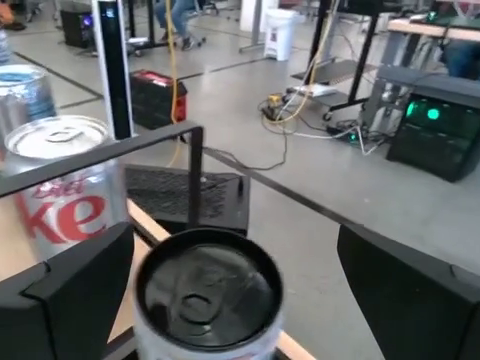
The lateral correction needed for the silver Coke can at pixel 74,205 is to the left.
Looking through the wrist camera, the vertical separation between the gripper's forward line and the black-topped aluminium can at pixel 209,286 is 2.1 cm down.
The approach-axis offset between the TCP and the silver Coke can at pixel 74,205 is 6.3 cm.
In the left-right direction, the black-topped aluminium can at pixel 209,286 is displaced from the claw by 1.0 cm to the left.
